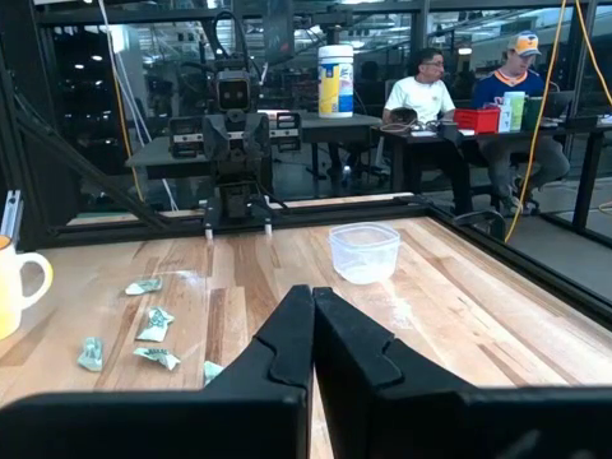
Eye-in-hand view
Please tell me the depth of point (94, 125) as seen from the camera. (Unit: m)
Around 3.36m.
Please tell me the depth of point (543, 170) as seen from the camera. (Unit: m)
Around 3.02m.
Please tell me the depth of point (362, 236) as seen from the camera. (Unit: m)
Around 0.60m.
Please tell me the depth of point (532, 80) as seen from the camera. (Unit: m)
Around 2.59m.
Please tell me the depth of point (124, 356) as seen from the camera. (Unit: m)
Around 0.41m.
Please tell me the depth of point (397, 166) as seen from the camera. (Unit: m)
Around 2.66m.
